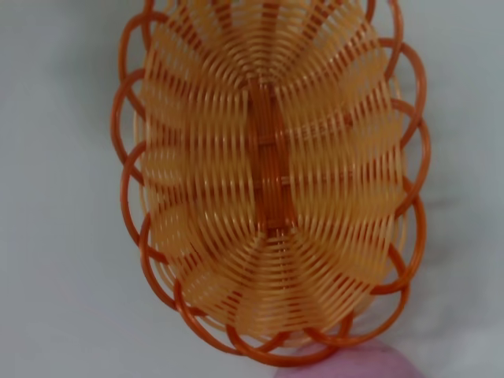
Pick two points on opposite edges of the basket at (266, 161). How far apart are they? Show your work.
True size: about 11.5 cm
Edge pixels: (120, 183), (422, 183)
Apparent size = 422 - 120 = 302 px
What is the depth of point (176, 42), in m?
0.216
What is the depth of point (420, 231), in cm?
17.8
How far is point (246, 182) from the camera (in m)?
0.219
